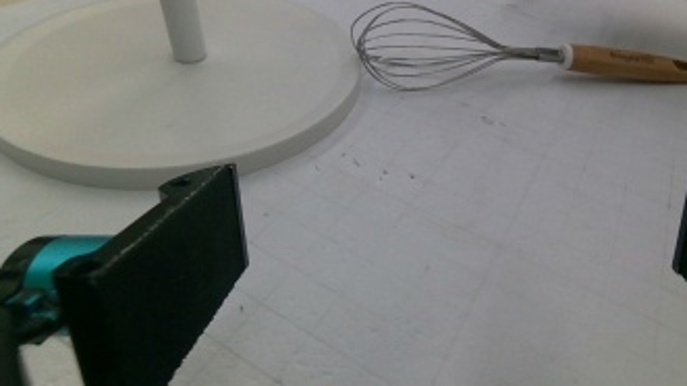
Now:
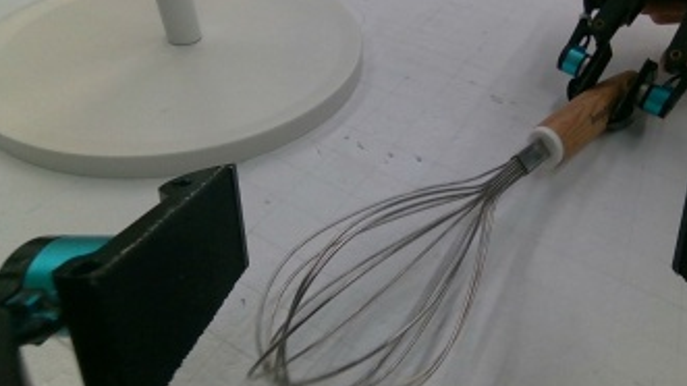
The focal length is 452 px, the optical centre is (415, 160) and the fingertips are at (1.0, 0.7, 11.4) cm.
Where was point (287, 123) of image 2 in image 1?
[287, 139]
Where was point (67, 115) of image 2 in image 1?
[76, 128]
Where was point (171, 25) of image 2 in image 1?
[177, 43]
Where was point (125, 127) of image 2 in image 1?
[132, 140]
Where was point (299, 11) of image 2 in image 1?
[301, 32]
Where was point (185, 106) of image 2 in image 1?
[189, 122]
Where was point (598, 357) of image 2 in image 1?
[579, 368]
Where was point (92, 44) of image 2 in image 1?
[101, 60]
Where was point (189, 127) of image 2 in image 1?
[193, 142]
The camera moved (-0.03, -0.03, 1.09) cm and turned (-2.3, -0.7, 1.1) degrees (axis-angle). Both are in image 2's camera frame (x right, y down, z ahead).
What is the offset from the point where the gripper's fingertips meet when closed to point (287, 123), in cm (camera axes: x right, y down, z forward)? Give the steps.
Same point in image 1: (287, 139)
Lens distortion: small
Without the rotation = (287, 139) rotated by (2.3, 0.7, -1.1) degrees = (292, 123)
Disparity in x = 292 - 287 = 5 px, too small to triangulate
Estimated depth ~ 22.2 cm
Right of the camera = (x - centre x) * depth / focal length = (287 - 415) * 22.2 / 452 = -6.3 cm
Down from the camera = (y - centre y) * depth / focal length = (123 - 160) * 22.2 / 452 = -1.8 cm
Offset = (right, down, depth) - fingertips = (-6.3, -1.8, 22.2) - (1.0, 0.7, 11.4) = (-7.3, -2.5, 10.8) cm
Between the fingers? no
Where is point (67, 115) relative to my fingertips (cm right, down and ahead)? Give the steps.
Same point in image 1: (76, 128)
Lens distortion: small
Without the rotation = (76, 128) rotated by (2.3, 0.7, -1.1) degrees = (83, 117)
Disparity in x = 83 - 67 = 16 px
Pixels from centre = 83 - 415 = -332 px
Depth = (focal length * move right - pixels from centre * move ahead) / disparity = (452 * (-0.03) - (-332) * 1.09) / 16 = (-13.56 - (-361.88)) / 16 = 348.32 / 16 = 21.8 cm
Right of the camera ~ -17.0 cm
Down from the camera ~ -2.2 cm
Offset = (right, down, depth) - fingertips = (-17.0, -2.2, 21.8) - (1.0, 0.7, 11.4) = (-18.0, -2.9, 10.4) cm
Between the fingers? no
